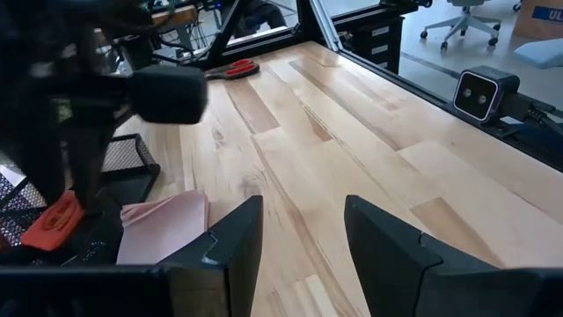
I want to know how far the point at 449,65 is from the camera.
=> 216.1 centimeters.
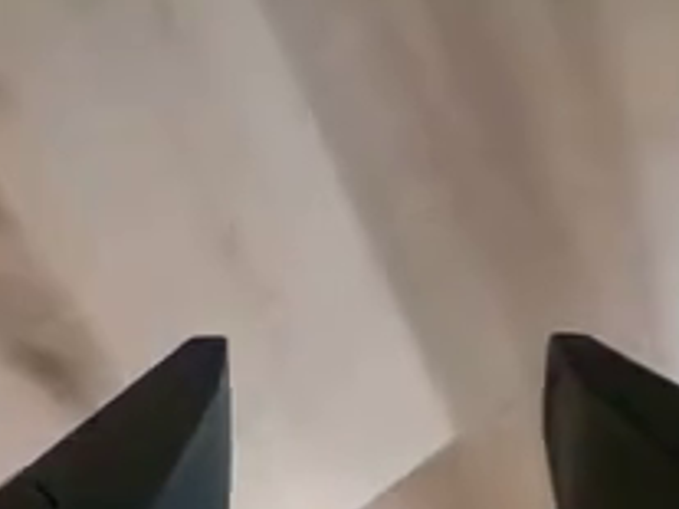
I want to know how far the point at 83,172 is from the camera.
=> 14.0 centimeters.
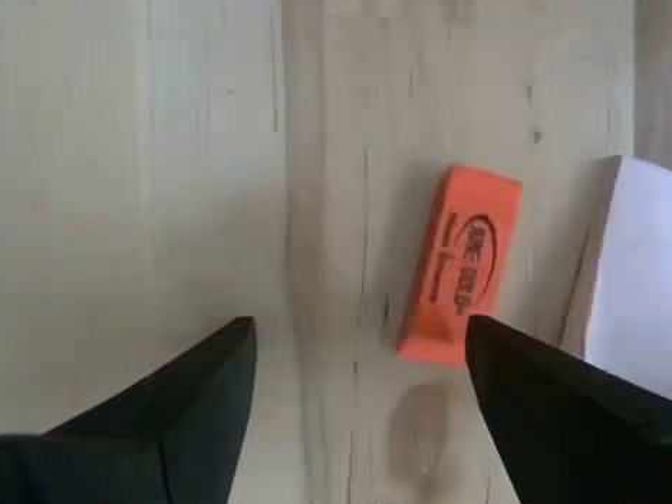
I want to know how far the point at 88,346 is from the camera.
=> 9.1 centimeters.
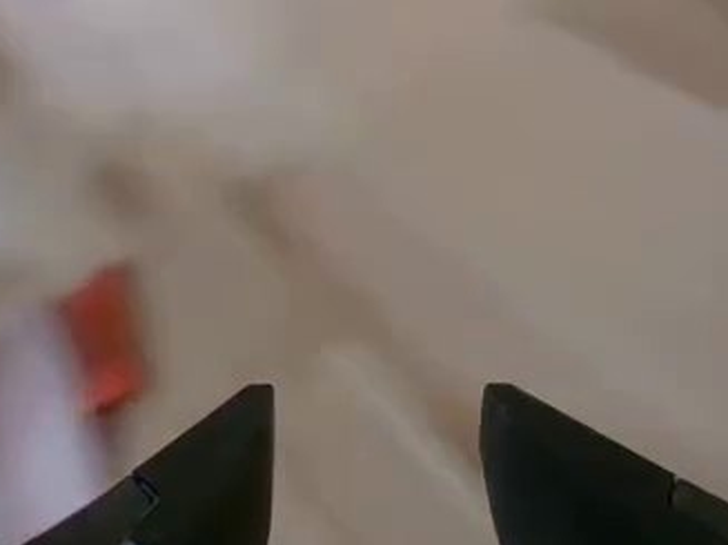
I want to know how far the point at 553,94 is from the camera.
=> 17.7 centimeters.
